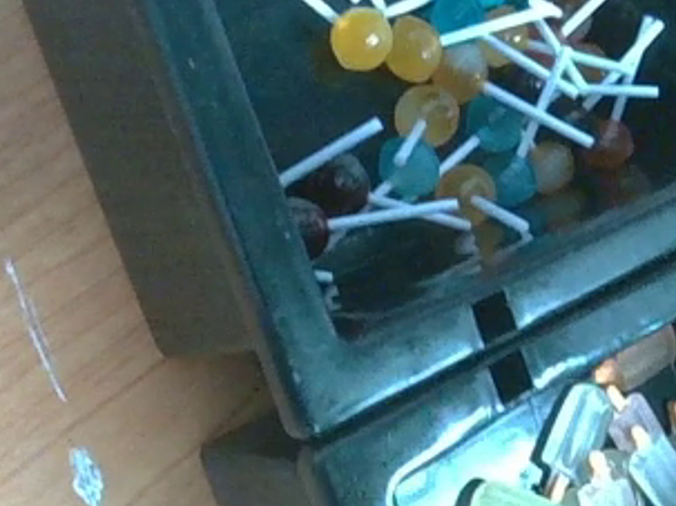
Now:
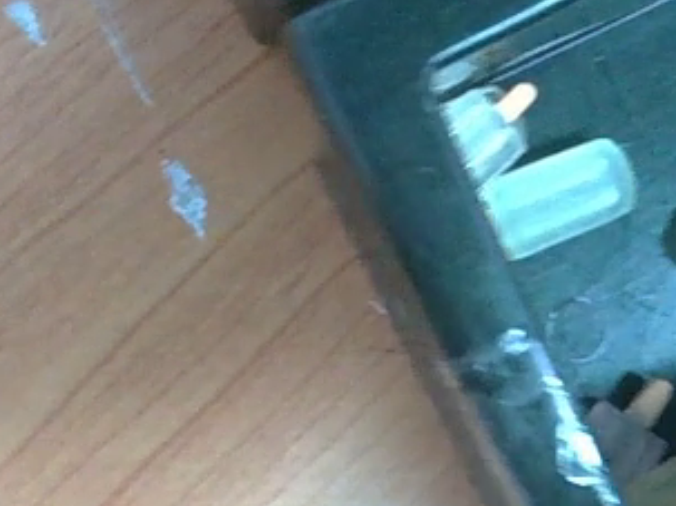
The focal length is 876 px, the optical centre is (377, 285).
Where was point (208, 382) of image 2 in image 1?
out of view
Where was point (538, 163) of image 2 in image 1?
hidden
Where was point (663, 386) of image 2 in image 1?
out of view
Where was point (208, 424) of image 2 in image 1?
out of view
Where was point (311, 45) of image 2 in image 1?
[327, 472]
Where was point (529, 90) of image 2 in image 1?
hidden
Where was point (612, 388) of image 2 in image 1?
out of view
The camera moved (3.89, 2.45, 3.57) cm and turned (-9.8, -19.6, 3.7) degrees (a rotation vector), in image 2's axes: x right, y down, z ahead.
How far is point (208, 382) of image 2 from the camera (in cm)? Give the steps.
Match in image 1: out of view, so can't triangulate
Depth ≈ 15.2 cm
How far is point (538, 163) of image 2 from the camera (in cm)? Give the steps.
Match in image 1: hidden, so can't triangulate
Depth ≈ 15.6 cm
